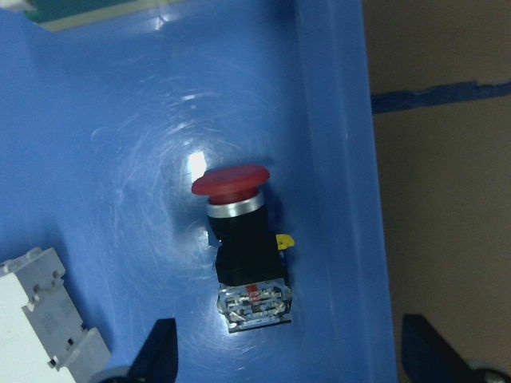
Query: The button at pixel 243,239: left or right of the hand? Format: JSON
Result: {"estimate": "left"}
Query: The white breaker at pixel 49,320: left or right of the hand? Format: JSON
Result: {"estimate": "left"}
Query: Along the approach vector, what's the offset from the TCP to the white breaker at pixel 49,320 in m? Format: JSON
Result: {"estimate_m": 0.027}
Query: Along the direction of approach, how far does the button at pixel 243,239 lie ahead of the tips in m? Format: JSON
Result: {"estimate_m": 0.024}
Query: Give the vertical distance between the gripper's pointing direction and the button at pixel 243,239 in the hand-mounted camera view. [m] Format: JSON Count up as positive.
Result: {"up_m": 0.032}
